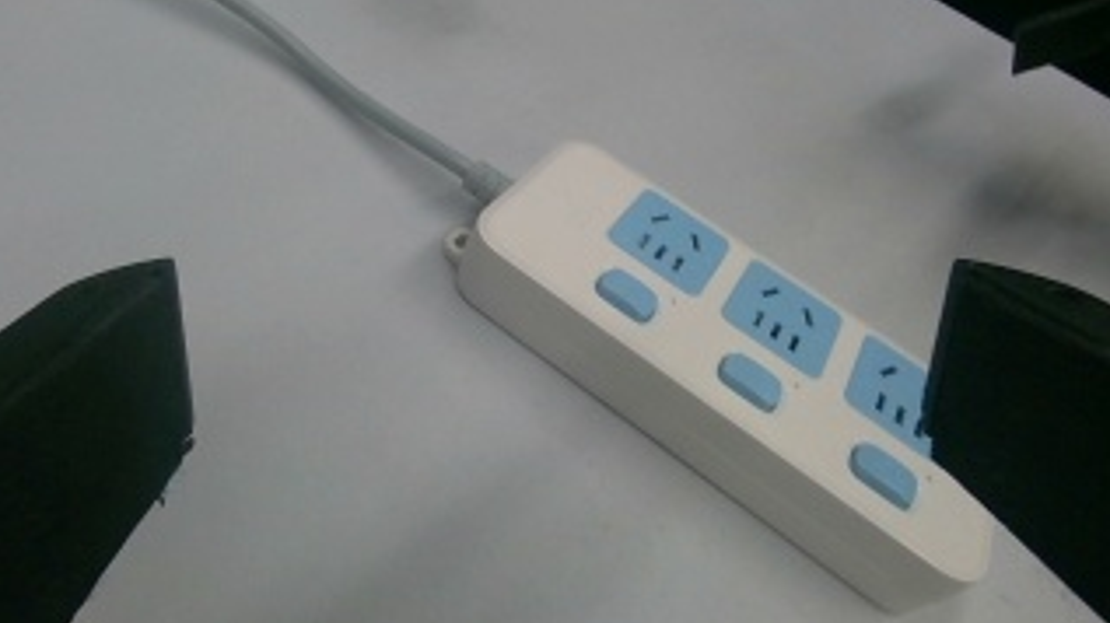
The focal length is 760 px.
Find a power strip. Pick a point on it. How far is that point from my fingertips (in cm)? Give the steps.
Where the fingertips would meet: pixel (555, 278), depth ≈ 11.2 cm
Power strip: pixel (747, 372), depth ≈ 21.1 cm
Ahead = object depth − fingertip depth = 21.1 − 11.2 = 9.9 cm
Right of the fingertips ≈ 6.3 cm
Down from the fingertips ≈ 3.2 cm
Straight-line distance = √(ahead² + right² + down²) = √(9.9² + 6.3² + 3.2²) = 12.2 cm
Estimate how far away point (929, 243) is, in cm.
33.6
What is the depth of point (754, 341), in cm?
22.3
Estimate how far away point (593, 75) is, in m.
0.356
